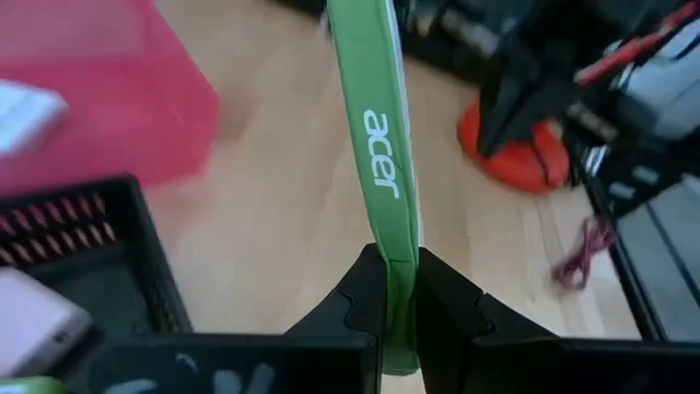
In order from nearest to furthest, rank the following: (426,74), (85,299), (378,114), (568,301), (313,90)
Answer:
(378,114), (85,299), (568,301), (313,90), (426,74)

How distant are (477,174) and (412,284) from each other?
359 millimetres

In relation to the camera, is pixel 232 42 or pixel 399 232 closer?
pixel 399 232

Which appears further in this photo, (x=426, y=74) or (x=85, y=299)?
(x=426, y=74)

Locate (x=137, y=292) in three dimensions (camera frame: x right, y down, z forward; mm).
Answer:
(-135, 58, 220)

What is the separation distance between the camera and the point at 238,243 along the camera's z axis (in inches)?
10.36

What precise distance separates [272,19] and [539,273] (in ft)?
1.498

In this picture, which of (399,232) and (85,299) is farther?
(85,299)

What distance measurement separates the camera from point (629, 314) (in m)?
0.357

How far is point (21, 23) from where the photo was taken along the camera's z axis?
0.286m

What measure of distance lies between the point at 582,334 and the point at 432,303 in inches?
12.89

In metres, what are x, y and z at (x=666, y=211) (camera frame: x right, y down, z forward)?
(2.100, 0.075, 2.349)

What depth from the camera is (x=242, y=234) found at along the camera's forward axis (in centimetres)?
26.9

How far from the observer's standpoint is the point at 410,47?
1.752 ft

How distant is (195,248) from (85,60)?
0.228m

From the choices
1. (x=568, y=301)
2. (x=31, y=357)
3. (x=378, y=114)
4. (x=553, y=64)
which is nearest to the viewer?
(x=378, y=114)

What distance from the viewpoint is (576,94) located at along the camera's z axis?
0.267 meters

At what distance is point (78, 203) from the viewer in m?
0.199

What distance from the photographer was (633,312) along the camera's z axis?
36.6cm

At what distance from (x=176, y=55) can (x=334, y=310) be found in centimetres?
29.0

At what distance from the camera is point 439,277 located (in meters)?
0.081

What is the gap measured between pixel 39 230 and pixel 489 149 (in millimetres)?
296

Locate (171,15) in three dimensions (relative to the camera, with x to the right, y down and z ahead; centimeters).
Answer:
(-21.3, -21.6, 41.0)
